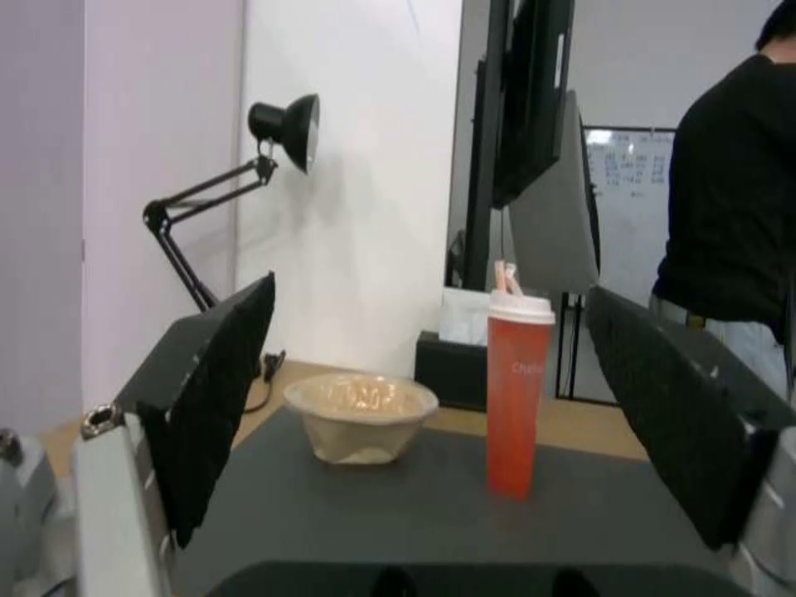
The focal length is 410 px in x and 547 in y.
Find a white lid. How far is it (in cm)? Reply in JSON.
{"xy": [523, 309], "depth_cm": 48.4}
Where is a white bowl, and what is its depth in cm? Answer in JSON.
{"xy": [363, 419], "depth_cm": 50.0}
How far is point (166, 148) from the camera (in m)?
1.009
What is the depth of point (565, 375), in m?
2.783
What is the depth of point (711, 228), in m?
1.200
